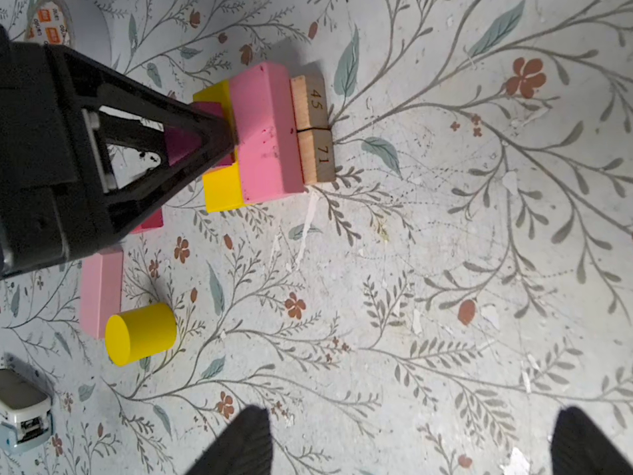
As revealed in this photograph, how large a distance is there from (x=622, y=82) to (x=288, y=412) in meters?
0.227

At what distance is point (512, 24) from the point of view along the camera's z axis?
6.22 inches

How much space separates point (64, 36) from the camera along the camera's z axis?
0.413m

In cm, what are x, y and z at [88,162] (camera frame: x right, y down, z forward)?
(-7.2, -2.4, 16.4)

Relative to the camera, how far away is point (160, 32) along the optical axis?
32.1 centimetres

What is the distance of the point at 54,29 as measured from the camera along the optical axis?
40.5 cm

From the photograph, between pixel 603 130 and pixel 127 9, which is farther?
pixel 127 9

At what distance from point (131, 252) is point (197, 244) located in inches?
3.08

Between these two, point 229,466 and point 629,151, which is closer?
point 229,466

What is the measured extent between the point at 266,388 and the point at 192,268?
9.0cm

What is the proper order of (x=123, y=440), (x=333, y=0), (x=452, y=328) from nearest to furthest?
1. (x=452, y=328)
2. (x=333, y=0)
3. (x=123, y=440)

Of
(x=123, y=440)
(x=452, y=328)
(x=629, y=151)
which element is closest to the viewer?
(x=629, y=151)

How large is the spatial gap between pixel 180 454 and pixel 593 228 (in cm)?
30.3

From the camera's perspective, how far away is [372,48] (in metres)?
0.205

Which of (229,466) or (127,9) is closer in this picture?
(229,466)

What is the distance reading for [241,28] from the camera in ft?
0.875

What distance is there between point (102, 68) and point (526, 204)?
16.5 centimetres

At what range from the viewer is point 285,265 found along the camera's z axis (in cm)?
26.0

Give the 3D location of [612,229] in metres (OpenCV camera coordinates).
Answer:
(0.106, -0.002, 0.143)

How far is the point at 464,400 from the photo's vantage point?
0.194m

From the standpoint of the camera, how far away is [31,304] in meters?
0.496

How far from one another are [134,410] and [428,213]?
0.286 m

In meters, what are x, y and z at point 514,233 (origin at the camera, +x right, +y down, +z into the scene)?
(0.079, -0.001, 0.168)
